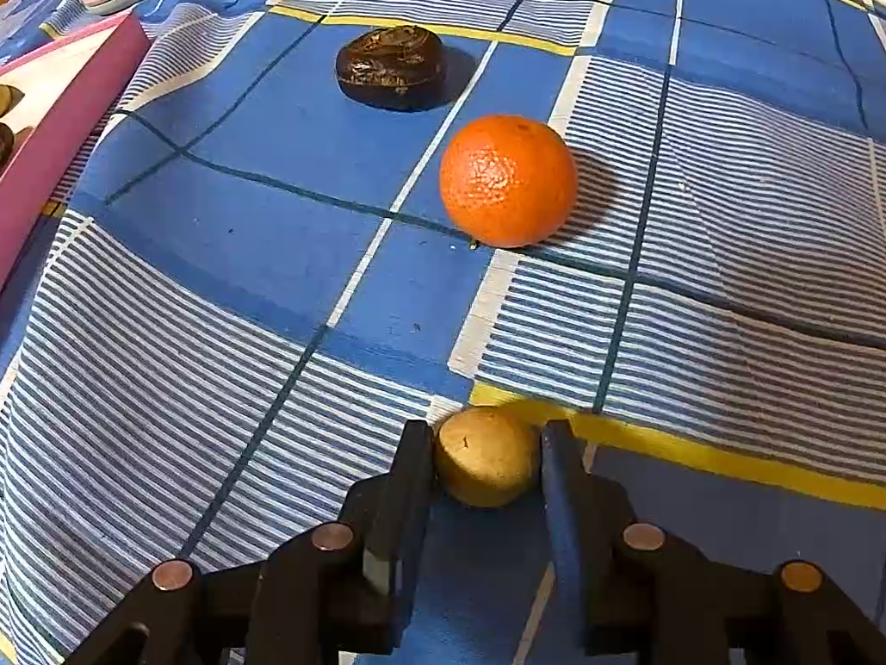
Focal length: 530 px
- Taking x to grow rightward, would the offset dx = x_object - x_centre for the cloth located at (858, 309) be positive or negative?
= positive
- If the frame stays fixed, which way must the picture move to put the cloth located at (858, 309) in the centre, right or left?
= left
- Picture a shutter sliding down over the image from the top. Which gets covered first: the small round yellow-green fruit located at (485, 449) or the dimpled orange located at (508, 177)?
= the dimpled orange
